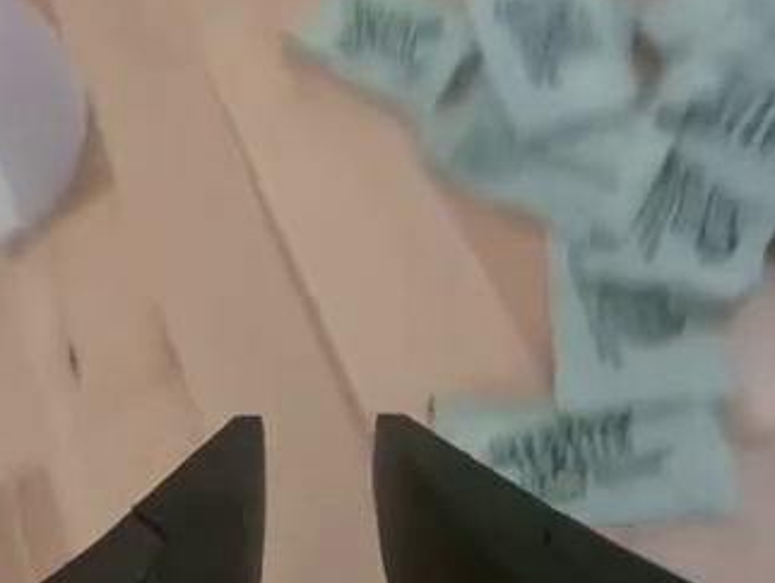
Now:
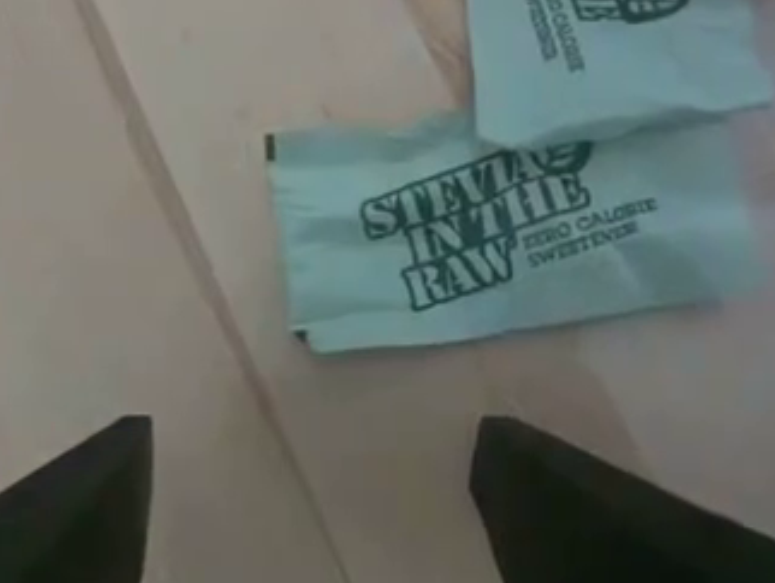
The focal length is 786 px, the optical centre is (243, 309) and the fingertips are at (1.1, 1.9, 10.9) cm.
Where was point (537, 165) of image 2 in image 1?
[599, 426]
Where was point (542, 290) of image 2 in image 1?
[604, 503]
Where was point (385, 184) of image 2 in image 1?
[505, 430]
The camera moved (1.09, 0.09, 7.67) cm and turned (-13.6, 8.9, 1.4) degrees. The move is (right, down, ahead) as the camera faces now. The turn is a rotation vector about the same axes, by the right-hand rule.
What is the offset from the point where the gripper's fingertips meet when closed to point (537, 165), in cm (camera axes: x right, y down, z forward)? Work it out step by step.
Match in image 1: (599, 426)
Lens distortion: small
Without the rotation = (599, 426) rotated by (13.6, -8.9, -1.4) degrees = (459, 230)
Parallax in x = 459 − 537 = -78 px
Pixels from centre = 459 − 243 = 216 px
Depth = (focal length × move right − pixels from centre × move ahead) ÷ parallax = (786 × 1.09 − 216 × 7.67) ÷ (-78) = (856.74 − 1656.72) ÷ (-78) = -799.98 ÷ (-78) = 10.3 cm
Right of the camera = (x − centre x) × depth ÷ focal length = (537 − 243) × 10.3 ÷ 786 = 3.9 cm
Down from the camera = (y − centre y) × depth ÷ focal length = (165 − 309) × 10.3 ÷ 786 = -1.9 cm
From the fingertips = (right, down, depth) − fingertips = (3.9, -1.9, 10.3) − (1.1, 1.9, 10.9) = (2.8, -3.8, -0.6) cm
Between the fingers? no
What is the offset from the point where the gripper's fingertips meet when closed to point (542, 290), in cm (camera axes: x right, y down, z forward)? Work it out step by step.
Match in image 1: (604, 503)
Lens distortion: small
Without the rotation = (604, 503) rotated by (13.6, -8.9, -1.4) degrees = (459, 300)
Parallax in x = 459 − 542 = -83 px
Pixels from centre = 459 − 243 = 216 px
Depth = (focal length × move right − pixels from centre × move ahead) ÷ parallax = (786 × 1.09 − 216 × 7.67) ÷ (-83) = (856.74 − 1656.72) ÷ (-83) = -799.98 ÷ (-83) = 9.6 cm
Right of the camera = (x − centre x) × depth ÷ focal length = (542 − 243) × 9.6 ÷ 786 = 3.7 cm
Down from the camera = (y − centre y) × depth ÷ focal length = (290 − 309) × 9.6 ÷ 786 = -0.2 cm
From the fingertips = (right, down, depth) − fingertips = (3.7, -0.2, 9.6) − (1.1, 1.9, 10.9) = (2.6, -2.1, -1.3) cm
Between the fingers? no
